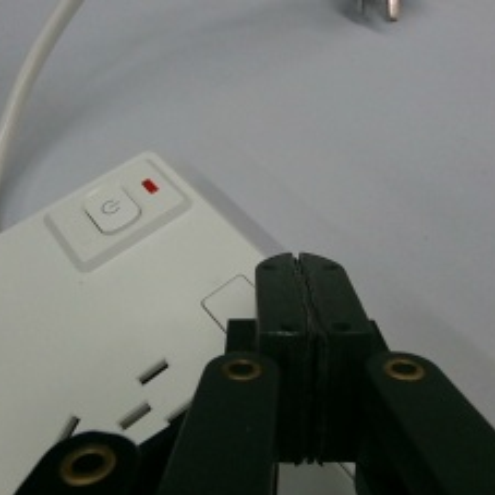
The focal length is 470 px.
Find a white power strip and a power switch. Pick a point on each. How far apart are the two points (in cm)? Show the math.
White power strip: at (73, 315), depth ≈ 12.4 cm
Power switch: at (112, 210), depth ≈ 14.0 cm
Difference across the image ≈ 3.0 cm
Depth difference = 14.0 - 12.4 = 1.6 cm
Total distance = √(difference across the image² + depth difference²) = √(3.0² + 1.6²) = 3.4 cm
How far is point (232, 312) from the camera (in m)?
0.120
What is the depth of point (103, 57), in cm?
23.7
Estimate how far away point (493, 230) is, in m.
0.158
